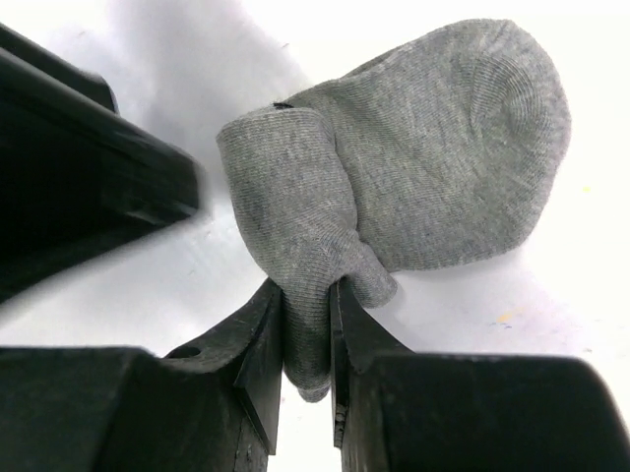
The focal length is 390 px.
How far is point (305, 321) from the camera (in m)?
0.120
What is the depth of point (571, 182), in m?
0.142
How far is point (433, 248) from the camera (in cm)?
14.1
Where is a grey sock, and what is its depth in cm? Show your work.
Pixel: (416, 161)
Edge pixels: (261, 266), (569, 128)
Size in pixels = √((569 − 261)² + (266 − 128)²) = 338 px
True size ≈ 10.8 cm
Distance = focal length × true size ÷ size in pixels = 390 × 10.8 ÷ 338 = 12.5 cm
